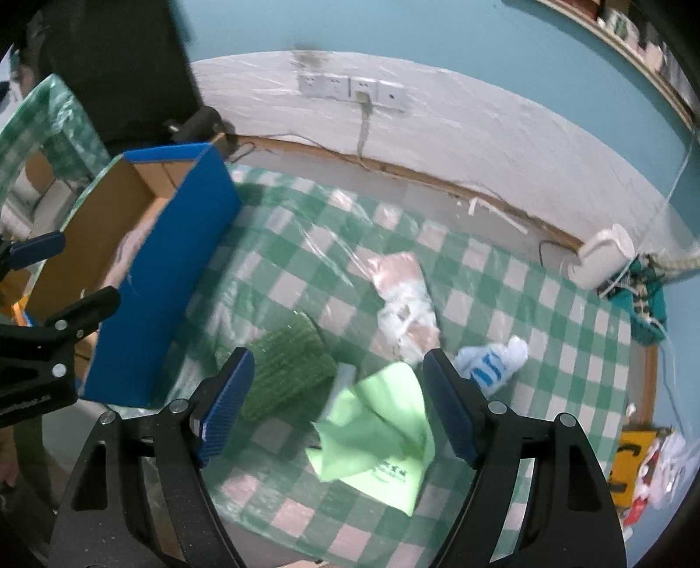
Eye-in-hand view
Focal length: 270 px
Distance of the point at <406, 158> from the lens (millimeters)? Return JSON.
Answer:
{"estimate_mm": 808}
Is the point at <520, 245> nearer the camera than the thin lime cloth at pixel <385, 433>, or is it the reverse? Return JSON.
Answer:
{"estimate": "thin lime cloth at pixel <385, 433>"}
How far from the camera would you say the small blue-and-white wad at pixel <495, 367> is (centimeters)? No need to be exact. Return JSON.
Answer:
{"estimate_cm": 21}
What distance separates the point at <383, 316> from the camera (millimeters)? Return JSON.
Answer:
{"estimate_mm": 257}
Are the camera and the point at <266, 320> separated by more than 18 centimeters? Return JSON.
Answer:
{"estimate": true}
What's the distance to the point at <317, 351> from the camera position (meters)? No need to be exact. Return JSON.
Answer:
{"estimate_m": 0.26}
